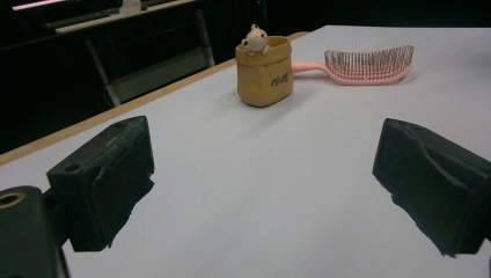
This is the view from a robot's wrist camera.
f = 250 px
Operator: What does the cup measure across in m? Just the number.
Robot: 0.076
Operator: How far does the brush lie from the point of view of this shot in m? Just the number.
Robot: 0.373
